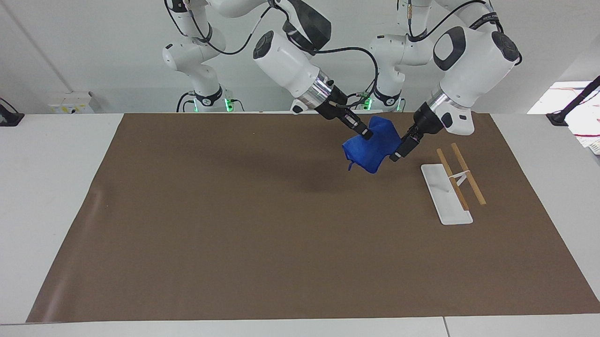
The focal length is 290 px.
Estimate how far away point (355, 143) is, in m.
0.772
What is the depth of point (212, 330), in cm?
76.5
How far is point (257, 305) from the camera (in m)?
0.801
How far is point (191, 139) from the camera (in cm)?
115.1
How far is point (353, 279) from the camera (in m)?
0.846
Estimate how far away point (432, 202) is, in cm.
99.5
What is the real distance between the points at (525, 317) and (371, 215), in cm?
49.5
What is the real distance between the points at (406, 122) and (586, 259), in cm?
73.2
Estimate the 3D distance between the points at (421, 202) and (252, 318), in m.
0.659
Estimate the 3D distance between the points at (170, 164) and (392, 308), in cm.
88.9
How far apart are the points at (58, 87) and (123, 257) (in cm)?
154.3
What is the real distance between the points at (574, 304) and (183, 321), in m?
1.102
